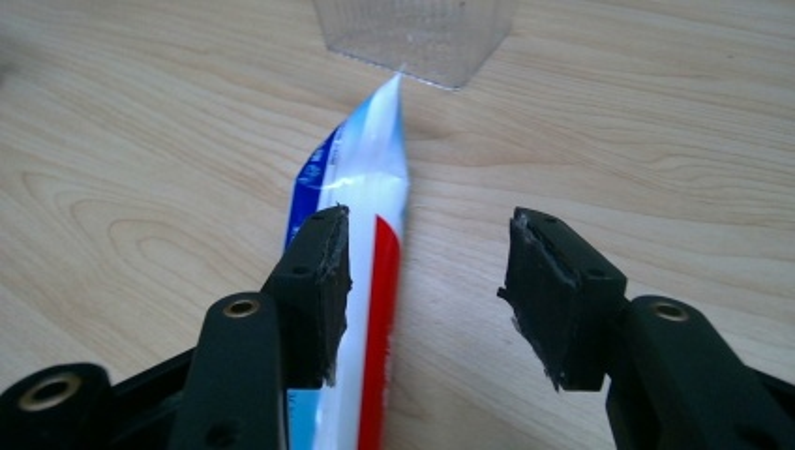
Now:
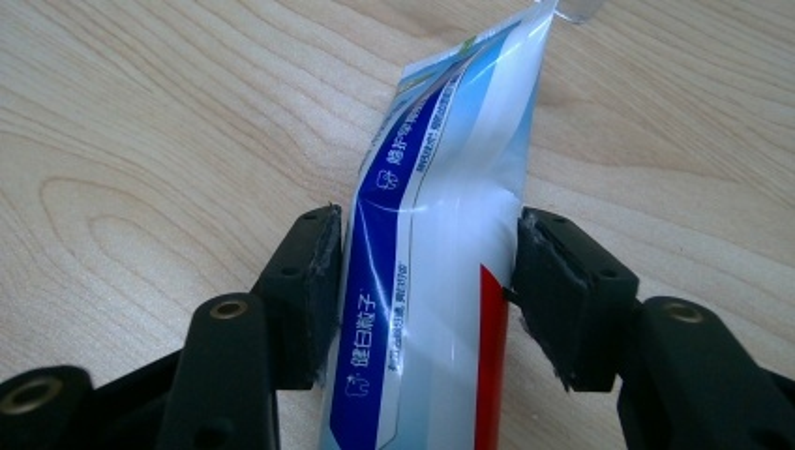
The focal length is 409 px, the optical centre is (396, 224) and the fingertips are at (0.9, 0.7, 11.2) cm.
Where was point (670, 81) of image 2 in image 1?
[521, 113]
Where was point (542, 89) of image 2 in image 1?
[432, 129]
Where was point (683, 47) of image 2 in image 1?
[528, 93]
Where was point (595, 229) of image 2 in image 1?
[473, 204]
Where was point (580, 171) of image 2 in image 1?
[462, 172]
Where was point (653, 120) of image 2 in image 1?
[511, 137]
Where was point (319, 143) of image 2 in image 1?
[286, 179]
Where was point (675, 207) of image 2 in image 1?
[531, 184]
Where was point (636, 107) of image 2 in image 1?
[498, 131]
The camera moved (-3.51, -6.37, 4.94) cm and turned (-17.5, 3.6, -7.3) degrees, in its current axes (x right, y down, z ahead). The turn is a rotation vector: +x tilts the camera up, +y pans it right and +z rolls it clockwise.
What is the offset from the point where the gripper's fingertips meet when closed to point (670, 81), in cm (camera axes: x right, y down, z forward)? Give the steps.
Same point in image 1: (521, 113)
Lens distortion: small
Without the rotation = (521, 113) rotated by (17.5, -3.6, 7.3) degrees = (531, -16)
Parallax in x = 531 - 670 = -139 px
Pixels from centre = 531 - 396 = 135 px
Depth = (focal length * move right - pixels from centre * move ahead) / parallax = (409 * (-3.51) - 135 * 4.94) / (-139) = (-1435.59 - 666.9) / (-139) = -2102.49 / (-139) = 15.1 cm
Right of the camera = (x - centre x) * depth / focal length = (670 - 396) * 15.1 / 409 = 10.1 cm
Down from the camera = (y - centre y) * depth / focal length = (81 - 224) * 15.1 / 409 = -5.3 cm
From the fingertips = (right, down, depth) - fingertips = (10.1, -5.3, 15.1) - (0.9, 0.7, 11.2) = (9.2, -6.0, 3.9) cm
Between the fingers? no
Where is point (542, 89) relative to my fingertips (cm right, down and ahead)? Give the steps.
Same point in image 1: (432, 129)
Lens distortion: small
Without the rotation = (432, 129) rotated by (17.5, -3.6, 7.3) degrees = (431, -12)
Parallax in x = 431 - 542 = -111 px
Pixels from centre = 431 - 396 = 35 px
Depth = (focal length * move right - pixels from centre * move ahead) / parallax = (409 * (-3.51) - 35 * 4.94) / (-111) = (-1435.59 - 172.9) / (-111) = -1608.49 / (-111) = 14.5 cm
Right of the camera = (x - centre x) * depth / focal length = (542 - 396) * 14.5 / 409 = 5.2 cm
Down from the camera = (y - centre y) * depth / focal length = (89 - 224) * 14.5 / 409 = -4.8 cm
From the fingertips = (right, down, depth) - fingertips = (5.2, -4.8, 14.5) - (0.9, 0.7, 11.2) = (4.3, -5.5, 3.3) cm
Between the fingers? no
